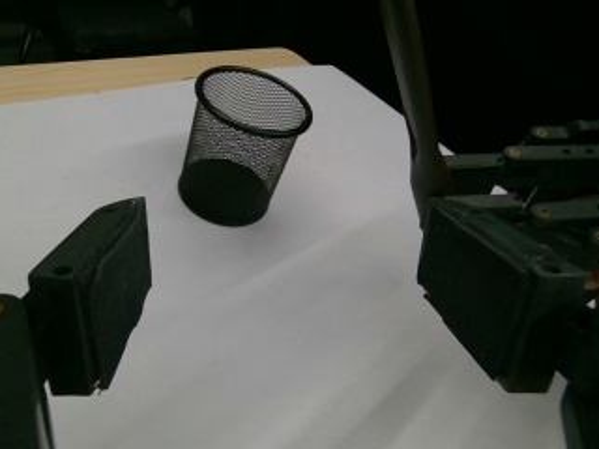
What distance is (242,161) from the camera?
0.291m

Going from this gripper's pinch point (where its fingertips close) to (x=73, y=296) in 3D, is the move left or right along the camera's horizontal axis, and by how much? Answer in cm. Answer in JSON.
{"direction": "left", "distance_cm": 3.7}

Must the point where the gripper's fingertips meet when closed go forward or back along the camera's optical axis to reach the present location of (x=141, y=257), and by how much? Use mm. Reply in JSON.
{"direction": "back", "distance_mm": 21}

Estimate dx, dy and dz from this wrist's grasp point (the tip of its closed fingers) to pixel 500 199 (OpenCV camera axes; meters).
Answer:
(0.092, -0.013, 0.081)

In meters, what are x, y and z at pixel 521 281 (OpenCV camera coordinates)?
(0.038, 0.010, 0.075)

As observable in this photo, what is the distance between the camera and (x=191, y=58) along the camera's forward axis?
0.557 metres

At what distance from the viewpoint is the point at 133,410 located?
0.216m

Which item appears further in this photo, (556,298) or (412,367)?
(412,367)

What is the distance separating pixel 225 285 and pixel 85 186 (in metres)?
0.140

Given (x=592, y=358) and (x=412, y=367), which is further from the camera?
(x=412, y=367)

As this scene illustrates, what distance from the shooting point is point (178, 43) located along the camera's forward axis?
1.088 metres

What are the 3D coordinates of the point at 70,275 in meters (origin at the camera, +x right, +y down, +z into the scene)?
(-0.038, 0.009, 0.064)

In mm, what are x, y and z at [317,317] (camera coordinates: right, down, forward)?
(12, 69, 308)

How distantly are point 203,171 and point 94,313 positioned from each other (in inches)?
9.75

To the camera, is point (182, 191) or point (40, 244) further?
point (182, 191)

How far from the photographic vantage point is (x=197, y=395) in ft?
0.769

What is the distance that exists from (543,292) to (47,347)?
87 mm

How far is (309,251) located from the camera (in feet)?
1.155

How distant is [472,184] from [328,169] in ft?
0.801

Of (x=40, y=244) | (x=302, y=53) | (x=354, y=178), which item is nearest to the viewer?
(x=40, y=244)

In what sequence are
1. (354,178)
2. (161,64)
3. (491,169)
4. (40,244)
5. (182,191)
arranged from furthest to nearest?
1. (161,64)
2. (354,178)
3. (182,191)
4. (40,244)
5. (491,169)

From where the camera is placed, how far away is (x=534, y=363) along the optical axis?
7.7 cm

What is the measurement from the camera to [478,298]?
0.086 metres

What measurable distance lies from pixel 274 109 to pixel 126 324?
0.924 feet

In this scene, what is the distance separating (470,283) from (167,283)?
23.1 cm

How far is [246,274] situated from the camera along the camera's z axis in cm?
31.0

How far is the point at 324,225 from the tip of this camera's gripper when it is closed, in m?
0.272
